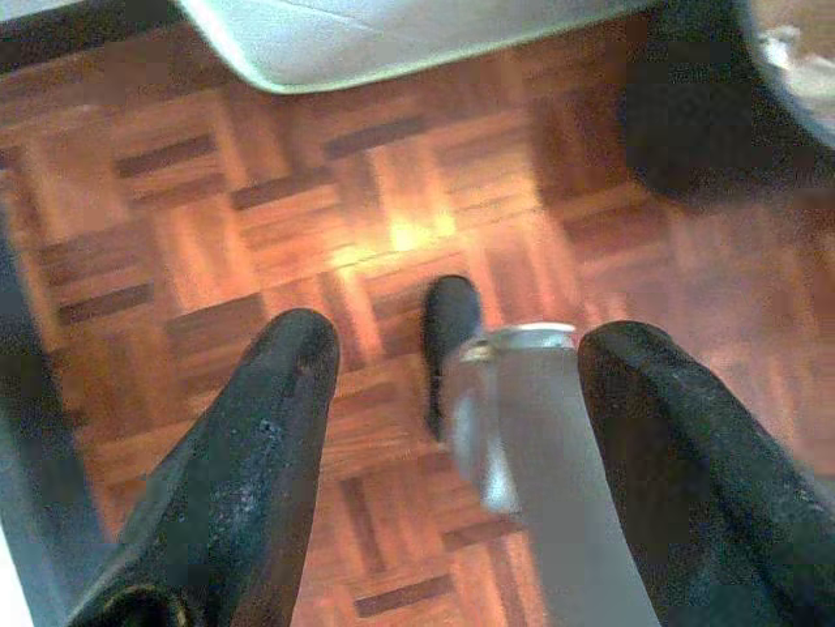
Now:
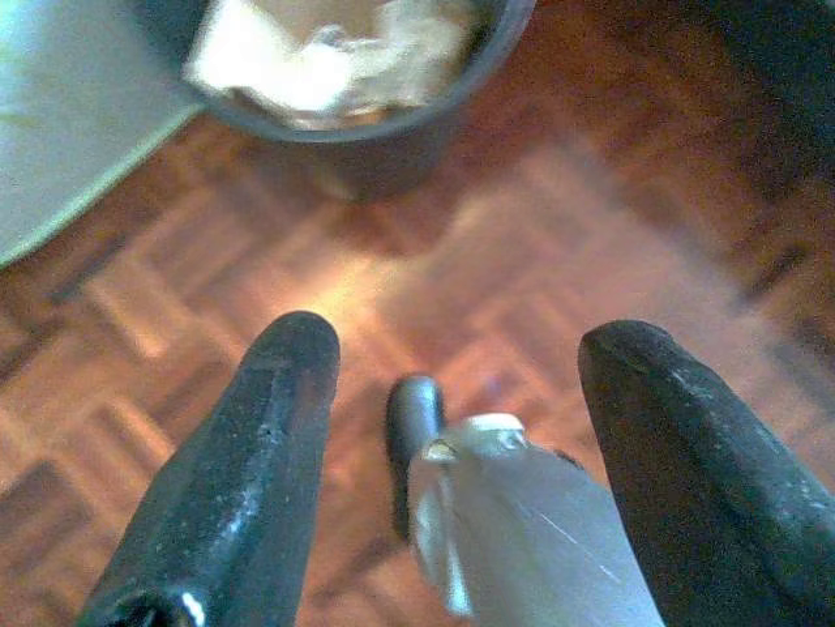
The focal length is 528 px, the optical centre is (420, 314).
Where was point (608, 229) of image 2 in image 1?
out of view
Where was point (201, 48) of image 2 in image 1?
out of view
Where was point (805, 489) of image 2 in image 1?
on the gripper
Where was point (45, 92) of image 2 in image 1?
out of view
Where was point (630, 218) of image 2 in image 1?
out of view
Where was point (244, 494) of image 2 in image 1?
on the gripper
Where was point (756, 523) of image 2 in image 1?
on the gripper
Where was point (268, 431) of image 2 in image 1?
on the gripper
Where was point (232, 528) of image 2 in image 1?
on the gripper
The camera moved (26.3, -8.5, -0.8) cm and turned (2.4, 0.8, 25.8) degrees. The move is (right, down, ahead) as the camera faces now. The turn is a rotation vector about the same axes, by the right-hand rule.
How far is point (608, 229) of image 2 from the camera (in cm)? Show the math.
In image 1: out of view, so can't triangulate
Depth by eye ≈ 62.3 cm
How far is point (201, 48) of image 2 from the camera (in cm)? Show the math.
In image 1: out of view, so can't triangulate
Depth by eye ≈ 38.6 cm
